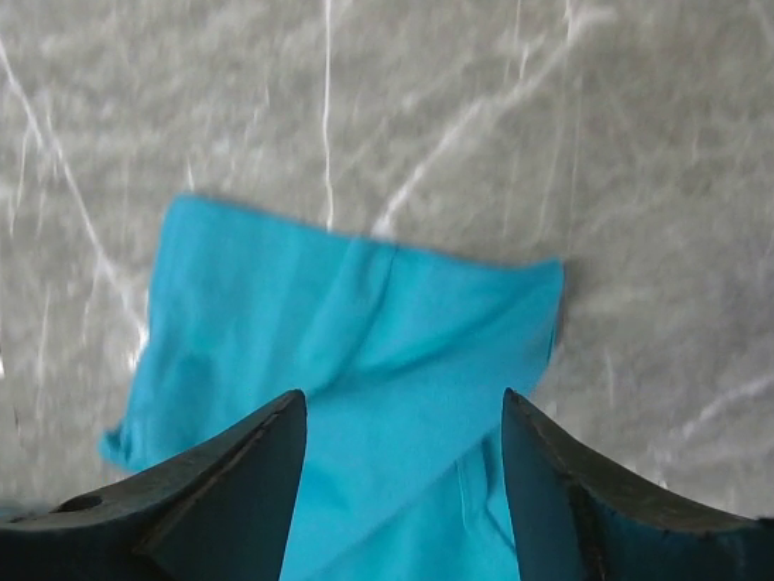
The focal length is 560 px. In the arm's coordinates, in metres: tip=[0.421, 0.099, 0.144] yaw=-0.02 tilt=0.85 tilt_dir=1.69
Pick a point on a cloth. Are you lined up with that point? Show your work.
Cloth: at (404, 342)
Where the gripper would land, going straight down: (446, 368)
Error right in the picture ≈ -0.021 m
Error up in the picture ≈ 0.011 m
Picture right, in the arm's axes = (cos(yaw), sin(yaw)) = (cos(-0.02), sin(-0.02)) = (1.000, -0.020)
Picture up, in the arm's axes = (-sin(yaw), cos(yaw)) = (0.020, 1.000)
Move = error right * picture right + error up * picture up = -0.021 * (1.000, -0.020) + 0.011 * (0.020, 1.000) = (-0.021, 0.011) m
Goal = tip + move = (0.421, 0.099) + (-0.021, 0.011) = (0.400, 0.110) m
Distance to move = sqrt((-0.021)^2 + 0.011^2) = 0.024 m
Lined up (within 0.02 m)? 0.024 >= 0.02, so no
